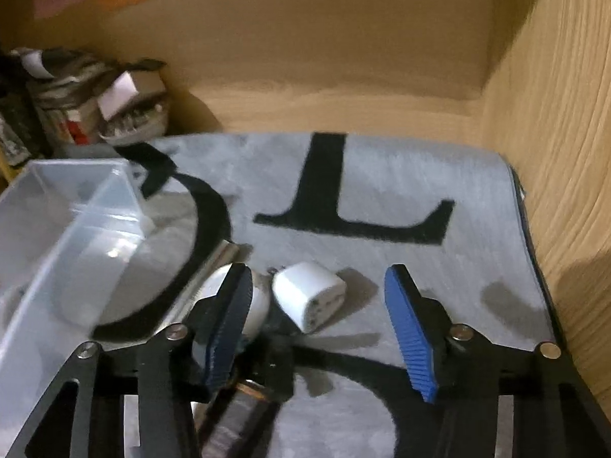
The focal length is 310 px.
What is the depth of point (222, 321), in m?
0.080
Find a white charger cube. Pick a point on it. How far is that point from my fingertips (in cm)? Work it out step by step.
Where the fingertips would meet: at (319, 281), depth ≈ 12.9 cm
White charger cube: at (309, 291), depth ≈ 17.6 cm
Ahead = object depth − fingertip depth = 17.6 − 12.9 = 4.7 cm
Right of the fingertips ≈ -0.6 cm
Down from the fingertips ≈ 1.9 cm
Distance = √(ahead² + right² + down²) = √(4.7² + (-0.6)² + 1.9²) = 5.1 cm
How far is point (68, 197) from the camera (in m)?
0.264
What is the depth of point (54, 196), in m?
0.264
